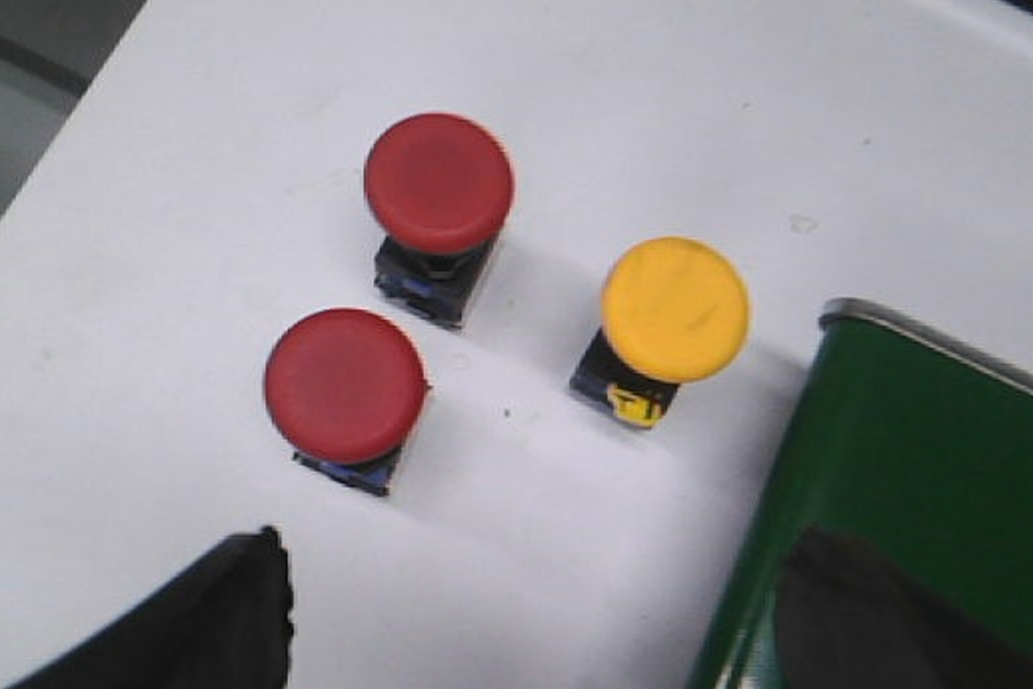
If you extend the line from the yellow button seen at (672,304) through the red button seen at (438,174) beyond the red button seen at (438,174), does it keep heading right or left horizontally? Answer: Left
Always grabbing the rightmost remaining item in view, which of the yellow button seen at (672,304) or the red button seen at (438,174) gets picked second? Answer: The red button
